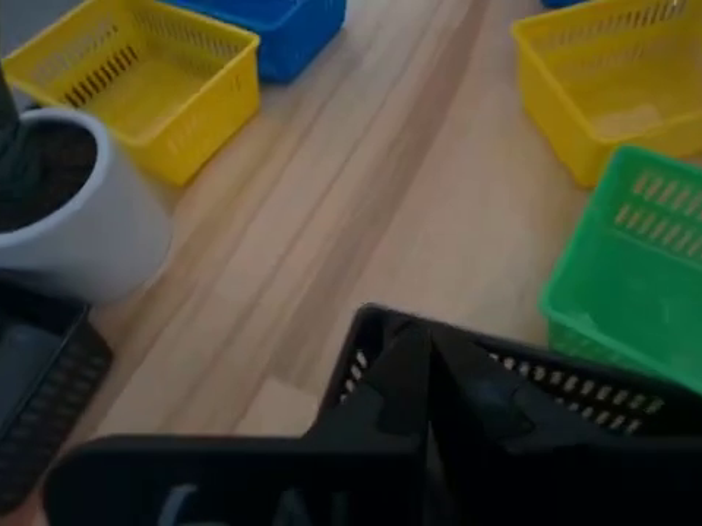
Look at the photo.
Q: What about the yellow basket located at (139, 63), within 8 in of the jaw tips?
A: No
Q: How far is the green basket located at (701, 294) laterally from where the fingertips are, in inches?
A: Right: 6.6 in
Q: How far should the fingers shift up or down, in the wrist frame, to be in line with the blue basket located at (297, 24), in inches?
A: Up: 4.1 in
Q: Would you need to slide right to line up with the blue basket located at (297, 24)?
A: No
Q: How far must I push the gripper forward so the fingertips line up with the blue basket located at (297, 24), in inches?
A: 11.1 in
Q: How far in the gripper's pointing direction does the green basket located at (701, 294) lie beyond the fingertips, in inches?
A: 6.0 in
Q: By how much, and which way, is the white pot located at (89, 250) off to the side of the gripper, in inches?
A: Left: 6.5 in
